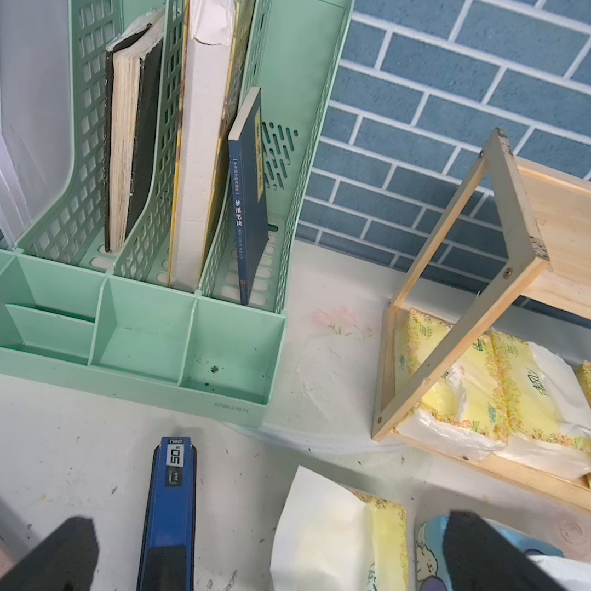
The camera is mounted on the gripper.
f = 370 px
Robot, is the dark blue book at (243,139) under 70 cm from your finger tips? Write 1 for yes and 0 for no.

1

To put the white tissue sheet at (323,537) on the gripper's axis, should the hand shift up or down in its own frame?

down

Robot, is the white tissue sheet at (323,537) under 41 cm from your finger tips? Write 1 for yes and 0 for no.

1

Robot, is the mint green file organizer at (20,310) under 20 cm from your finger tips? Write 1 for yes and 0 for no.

0

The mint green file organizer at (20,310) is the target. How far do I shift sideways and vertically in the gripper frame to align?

left 21.9 cm / down 5.8 cm

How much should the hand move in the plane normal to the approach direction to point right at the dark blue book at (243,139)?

left 2.4 cm / up 6.6 cm

